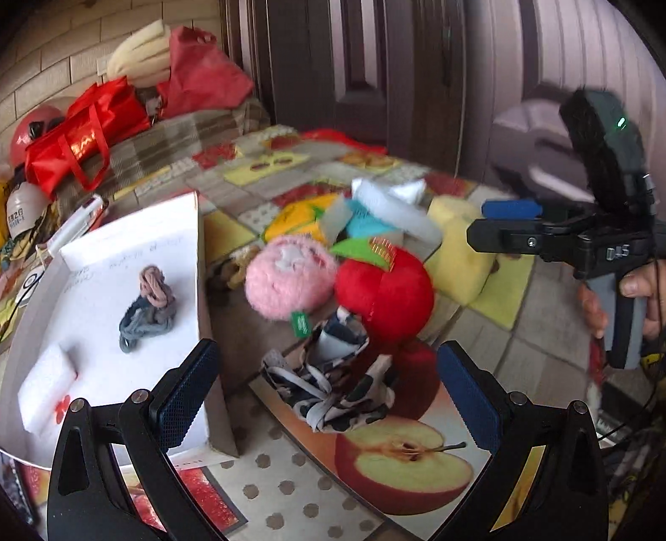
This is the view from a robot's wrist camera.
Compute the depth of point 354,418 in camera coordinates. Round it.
11 centimetres.
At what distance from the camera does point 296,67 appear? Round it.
71 centimetres.
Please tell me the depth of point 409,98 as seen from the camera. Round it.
60 centimetres.
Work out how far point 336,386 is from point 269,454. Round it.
6 centimetres.
